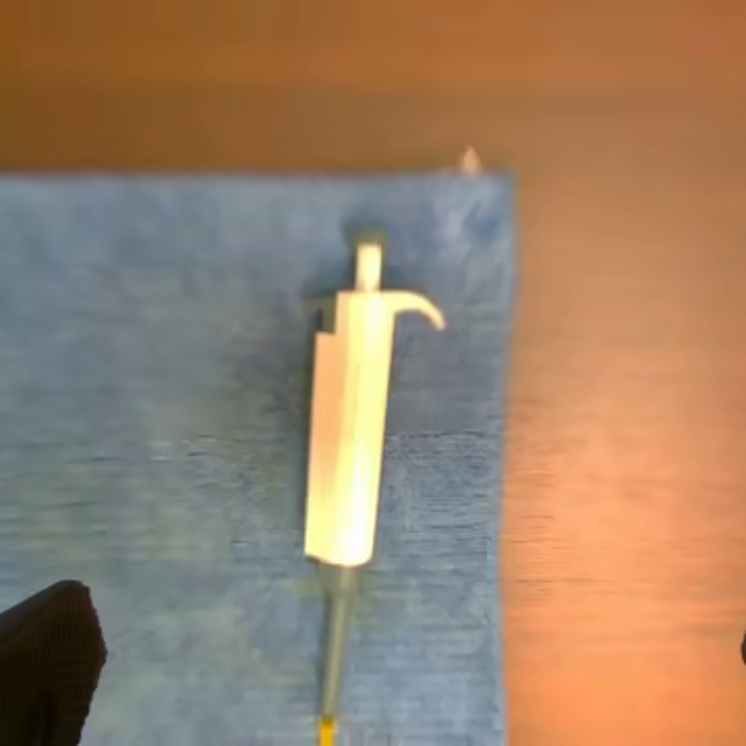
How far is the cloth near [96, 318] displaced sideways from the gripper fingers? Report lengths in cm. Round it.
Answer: Left: 16 centimeters
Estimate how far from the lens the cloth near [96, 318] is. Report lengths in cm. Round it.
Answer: 32 centimeters
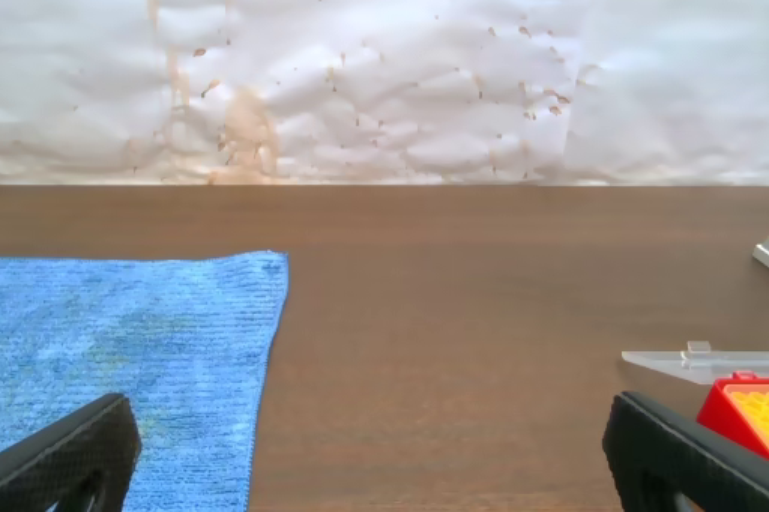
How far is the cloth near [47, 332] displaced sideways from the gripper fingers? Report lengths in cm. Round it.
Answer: Left: 25 centimeters
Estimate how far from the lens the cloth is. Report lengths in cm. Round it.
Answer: 37 centimeters
